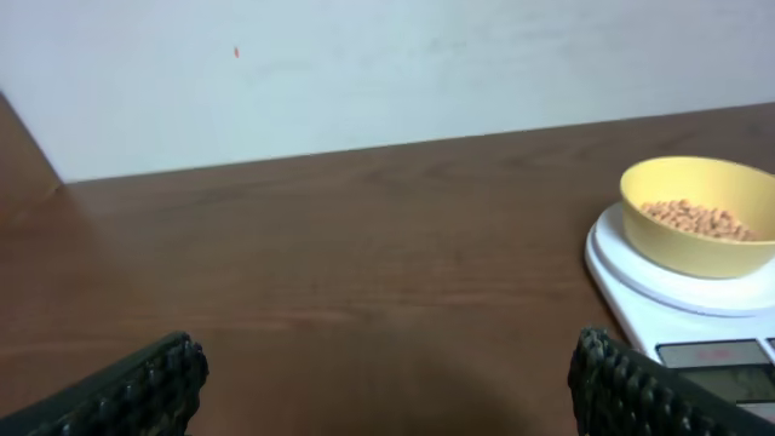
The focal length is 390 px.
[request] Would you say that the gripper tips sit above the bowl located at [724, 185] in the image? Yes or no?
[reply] no
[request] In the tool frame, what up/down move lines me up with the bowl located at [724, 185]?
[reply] 5 cm down
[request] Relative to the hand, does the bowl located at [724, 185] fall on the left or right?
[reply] right
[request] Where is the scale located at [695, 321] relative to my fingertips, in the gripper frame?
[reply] 21 cm to the right; 11 cm down; 14 cm forward
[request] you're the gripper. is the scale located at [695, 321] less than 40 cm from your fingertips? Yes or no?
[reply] yes
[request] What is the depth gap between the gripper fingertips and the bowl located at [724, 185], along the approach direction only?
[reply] 23 cm
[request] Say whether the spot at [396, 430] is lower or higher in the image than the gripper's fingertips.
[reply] lower
